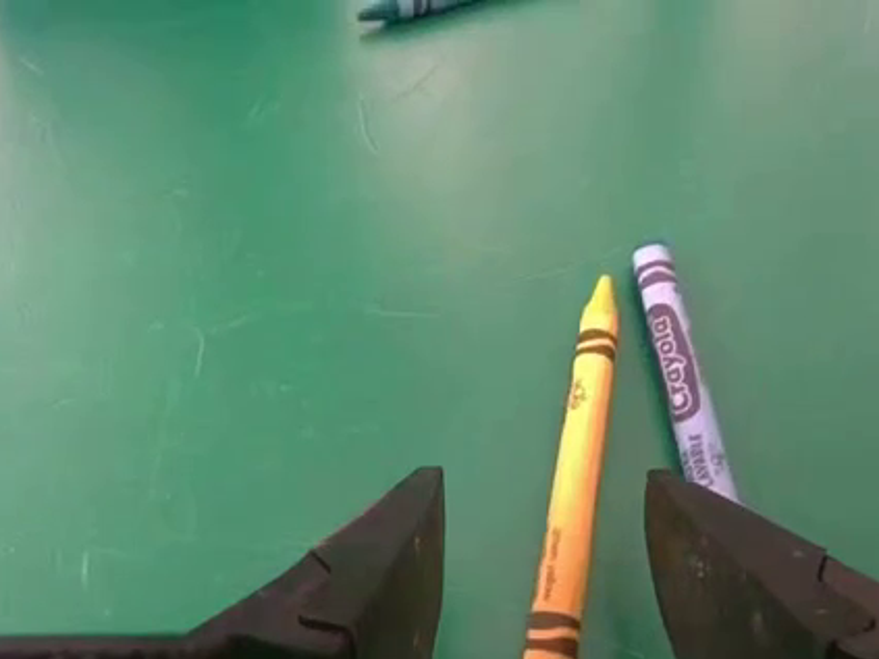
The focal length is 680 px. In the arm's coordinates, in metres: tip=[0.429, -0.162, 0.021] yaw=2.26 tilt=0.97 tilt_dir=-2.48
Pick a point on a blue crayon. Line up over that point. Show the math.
Blue crayon: at (682, 375)
Spot straight below the gripper: (541, 529)
Offset right in the picture ≈ 0.030 m
Offset up in the picture ≈ 0.032 m
Picture right, in the arm's axes = (cos(yaw), sin(yaw)) = (cos(2.26), sin(2.26)) = (-0.636, 0.772)
Picture up, in the arm's axes = (-sin(yaw), cos(yaw)) = (-0.772, -0.636)
Move = offset right × picture right + offset up × picture up = 0.030 × (-0.636, 0.772) + 0.032 × (-0.772, -0.636) = (-0.044, 0.003) m
Target = tip + move = (0.429, -0.162) + (-0.044, 0.003) = (0.385, -0.159) m
Length of the move = √((-0.044)² + 0.003²) = 0.044 m
Already lined up (within 0.02 m)? 0.044 ≥ 0.02, so no
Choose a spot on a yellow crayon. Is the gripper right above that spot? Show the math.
Yellow crayon: at (568, 495)
Spot straight below the gripper: (541, 529)
Offset right in the picture ≈ 0.005 m
Offset up in the picture ≈ 0.006 m
Picture right, in the arm's axes = (cos(yaw), sin(yaw)) = (cos(2.26), sin(2.26)) = (-0.636, 0.772)
Picture up, in the arm's axes = (-sin(yaw), cos(yaw)) = (-0.772, -0.636)
Move = offset right × picture right + offset up × picture up = 0.005 × (-0.636, 0.772) + 0.006 × (-0.772, -0.636) = (-0.008, 0.000) m
Target = tip + move = (0.429, -0.162) + (-0.008, 0.000) = (0.421, -0.162) m
Length of the move = √((-0.008)² + 0.000²) = 0.008 m
Lined up (within 0.02 m)? 0.008 < 0.02, so yes
